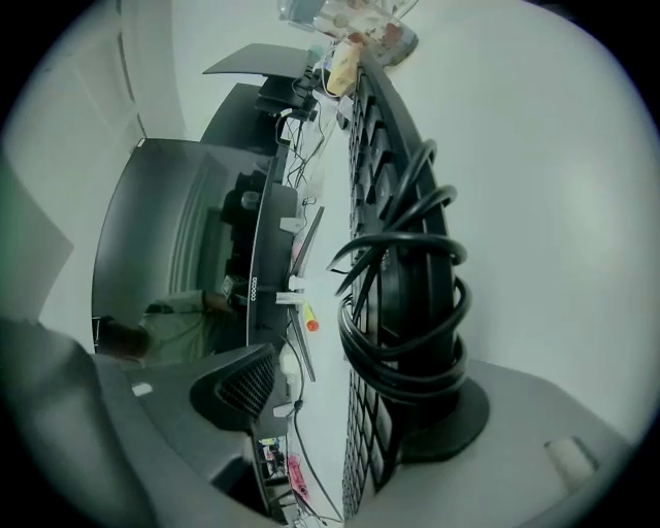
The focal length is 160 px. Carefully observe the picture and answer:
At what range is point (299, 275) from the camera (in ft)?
1.18

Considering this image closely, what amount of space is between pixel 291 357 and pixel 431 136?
435 mm

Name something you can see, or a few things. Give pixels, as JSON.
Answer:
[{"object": "keyboard", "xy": [366, 434]}]

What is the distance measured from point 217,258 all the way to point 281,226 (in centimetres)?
19.9

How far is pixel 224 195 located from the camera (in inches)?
10.62

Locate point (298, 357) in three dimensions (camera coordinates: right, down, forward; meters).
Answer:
(-0.074, 0.212, 0.324)

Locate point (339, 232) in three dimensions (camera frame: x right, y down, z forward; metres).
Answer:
(0.013, -0.049, 0.233)

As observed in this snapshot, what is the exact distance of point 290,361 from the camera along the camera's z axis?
1.053 ft

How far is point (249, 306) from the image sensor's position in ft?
0.89

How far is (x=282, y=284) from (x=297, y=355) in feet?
0.59

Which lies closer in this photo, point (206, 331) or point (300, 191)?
point (206, 331)

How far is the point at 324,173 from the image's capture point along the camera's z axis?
1.007 feet

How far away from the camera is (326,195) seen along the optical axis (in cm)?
28.9

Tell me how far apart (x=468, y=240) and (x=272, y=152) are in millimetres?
852

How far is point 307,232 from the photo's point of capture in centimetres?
35.3

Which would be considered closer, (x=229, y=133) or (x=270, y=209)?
(x=270, y=209)

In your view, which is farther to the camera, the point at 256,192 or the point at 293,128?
the point at 293,128

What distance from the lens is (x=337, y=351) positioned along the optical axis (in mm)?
207
